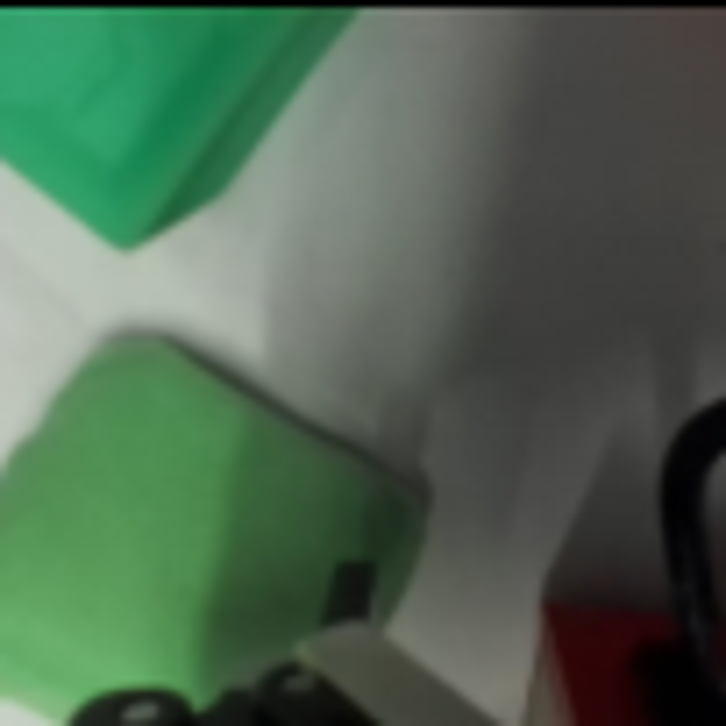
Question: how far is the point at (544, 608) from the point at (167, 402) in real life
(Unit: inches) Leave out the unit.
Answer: 4

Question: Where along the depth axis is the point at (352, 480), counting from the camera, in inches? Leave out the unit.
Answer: 7

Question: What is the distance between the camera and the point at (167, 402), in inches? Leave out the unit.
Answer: 7

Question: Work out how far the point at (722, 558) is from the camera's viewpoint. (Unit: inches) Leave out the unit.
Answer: 8

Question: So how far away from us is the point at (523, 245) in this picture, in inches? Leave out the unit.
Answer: 7

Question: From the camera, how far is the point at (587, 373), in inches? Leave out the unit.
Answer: 7

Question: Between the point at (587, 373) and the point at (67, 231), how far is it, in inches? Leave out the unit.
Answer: 4

